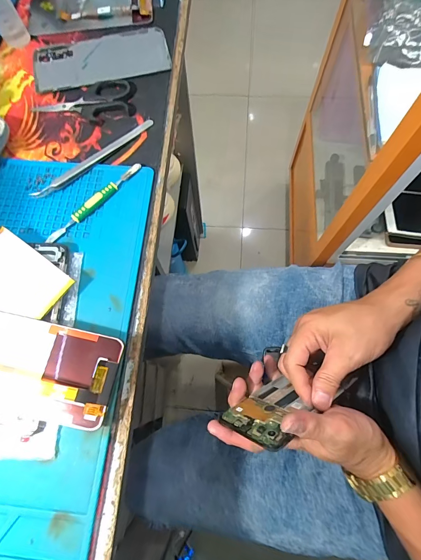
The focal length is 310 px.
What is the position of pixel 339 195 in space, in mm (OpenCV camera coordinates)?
(302, -198, 733)

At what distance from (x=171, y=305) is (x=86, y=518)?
26.2 centimetres

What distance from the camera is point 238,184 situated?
1.198m

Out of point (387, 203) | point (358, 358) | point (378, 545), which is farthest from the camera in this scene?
point (387, 203)

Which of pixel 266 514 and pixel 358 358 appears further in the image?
pixel 266 514

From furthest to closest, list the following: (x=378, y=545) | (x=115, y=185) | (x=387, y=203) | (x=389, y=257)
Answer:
(x=389, y=257) → (x=387, y=203) → (x=378, y=545) → (x=115, y=185)

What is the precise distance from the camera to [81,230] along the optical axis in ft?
0.999

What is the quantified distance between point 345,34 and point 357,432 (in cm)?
73.4

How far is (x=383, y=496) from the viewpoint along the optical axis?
0.922 feet

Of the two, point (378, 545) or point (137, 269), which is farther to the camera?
point (378, 545)

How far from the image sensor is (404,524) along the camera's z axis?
0.890 feet

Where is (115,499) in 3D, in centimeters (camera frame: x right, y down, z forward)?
(-7.2, 16.7, 23.7)

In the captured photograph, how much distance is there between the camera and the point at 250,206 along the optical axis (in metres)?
1.091

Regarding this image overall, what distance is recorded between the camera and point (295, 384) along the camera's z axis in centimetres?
29.8

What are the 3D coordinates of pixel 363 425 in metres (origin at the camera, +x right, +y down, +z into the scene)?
(0.134, 0.128, 0.274)

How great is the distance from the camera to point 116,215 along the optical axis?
12.21 inches

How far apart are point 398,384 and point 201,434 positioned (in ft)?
0.904

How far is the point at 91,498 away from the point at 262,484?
0.744 ft

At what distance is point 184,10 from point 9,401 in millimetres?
478

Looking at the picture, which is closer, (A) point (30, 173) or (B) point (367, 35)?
(A) point (30, 173)

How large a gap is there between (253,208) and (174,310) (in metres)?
0.737

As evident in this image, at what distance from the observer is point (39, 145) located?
33.9 cm

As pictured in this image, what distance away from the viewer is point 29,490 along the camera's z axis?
0.235 m
